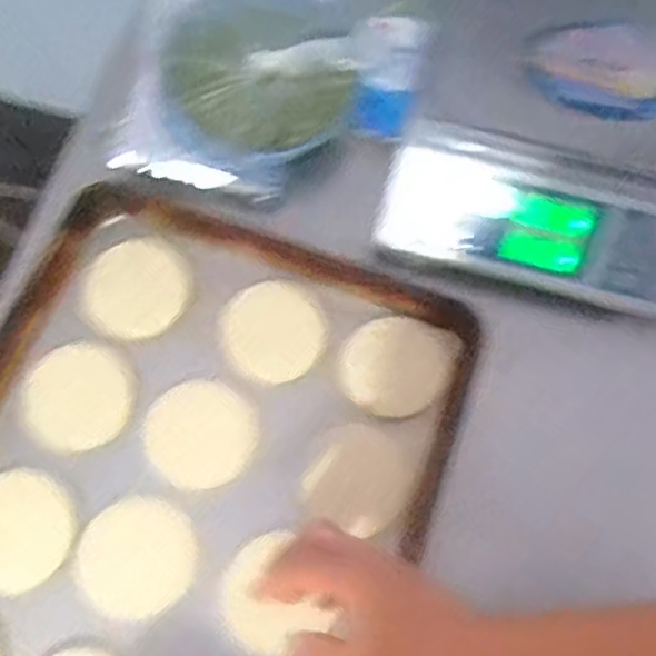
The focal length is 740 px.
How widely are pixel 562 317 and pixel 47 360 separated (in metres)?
0.472

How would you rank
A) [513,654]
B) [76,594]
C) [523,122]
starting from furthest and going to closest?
[523,122], [76,594], [513,654]

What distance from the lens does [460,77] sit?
0.699 m

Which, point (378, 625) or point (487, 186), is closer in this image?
point (378, 625)

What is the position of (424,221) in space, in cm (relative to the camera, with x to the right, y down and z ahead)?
(9.1, -10.1, 70.6)

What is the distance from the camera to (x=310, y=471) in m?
0.638

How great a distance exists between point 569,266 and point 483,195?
104 millimetres

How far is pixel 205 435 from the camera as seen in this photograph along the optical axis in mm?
646

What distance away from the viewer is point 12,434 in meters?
0.644

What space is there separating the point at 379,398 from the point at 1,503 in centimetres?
33.4

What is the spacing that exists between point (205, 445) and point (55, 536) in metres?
0.146

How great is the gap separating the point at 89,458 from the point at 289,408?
177 millimetres

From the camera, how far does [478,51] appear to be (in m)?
0.689

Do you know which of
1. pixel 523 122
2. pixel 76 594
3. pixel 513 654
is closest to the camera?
pixel 513 654

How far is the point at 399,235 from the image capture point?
0.716m

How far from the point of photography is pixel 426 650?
0.413 metres

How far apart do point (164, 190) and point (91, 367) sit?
7.38 inches

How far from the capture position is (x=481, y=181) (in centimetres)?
68.5

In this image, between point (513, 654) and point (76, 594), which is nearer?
point (513, 654)

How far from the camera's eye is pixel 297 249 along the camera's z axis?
2.319 ft

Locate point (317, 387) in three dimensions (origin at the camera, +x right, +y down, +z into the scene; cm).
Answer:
(-0.9, 5.3, 66.2)

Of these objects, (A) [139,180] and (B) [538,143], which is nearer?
(B) [538,143]

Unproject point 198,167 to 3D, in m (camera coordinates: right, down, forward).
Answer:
(-0.126, -0.156, 0.723)
